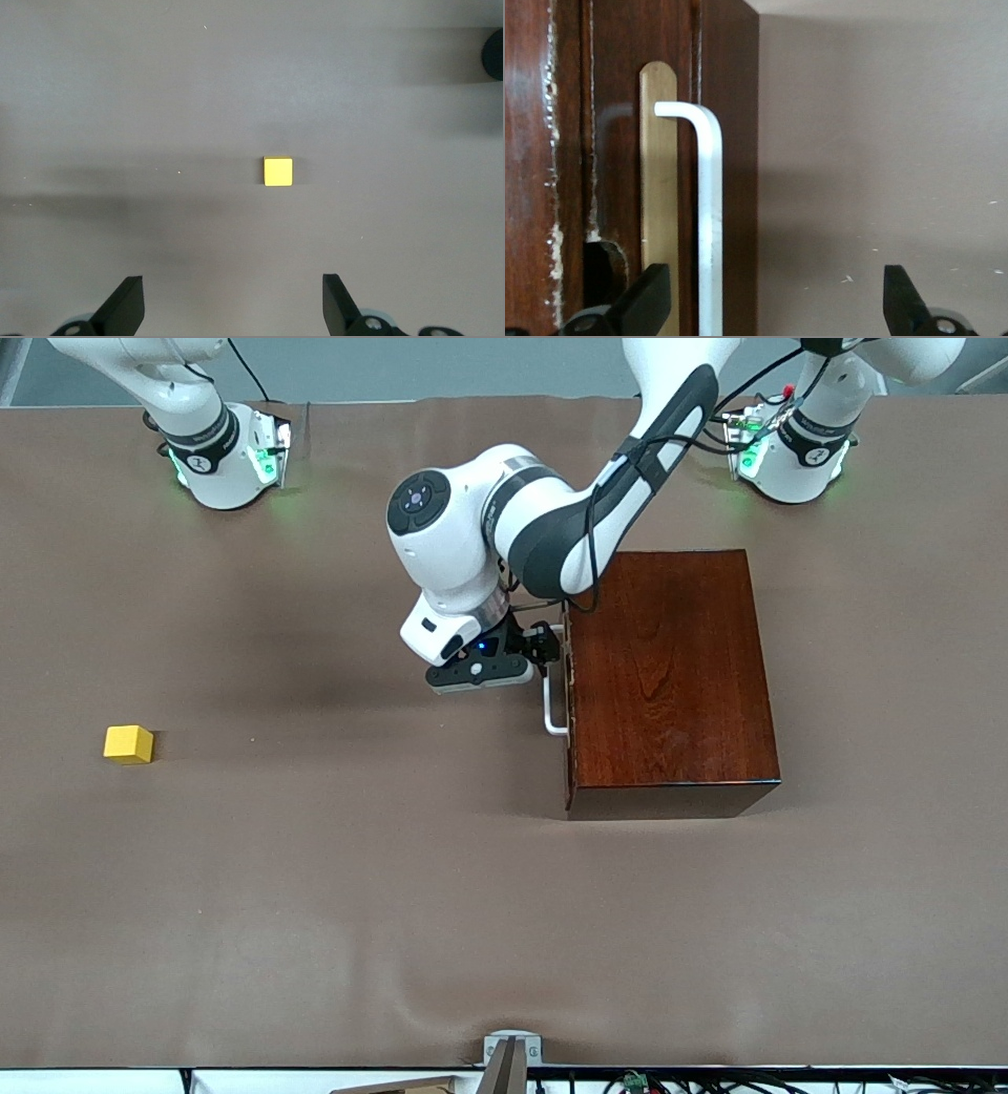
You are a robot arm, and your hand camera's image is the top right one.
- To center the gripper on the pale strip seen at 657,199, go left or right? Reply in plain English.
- Aligning the TCP with the pale strip seen at 657,199 requires a shift to the left.
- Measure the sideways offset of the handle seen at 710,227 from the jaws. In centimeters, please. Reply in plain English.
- Lining my fingers up with the handle seen at 710,227 takes a sideways move of 3.3 centimetres left.
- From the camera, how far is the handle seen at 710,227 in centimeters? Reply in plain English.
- In this image, the depth of the handle seen at 710,227 is roughly 17.5 centimetres.
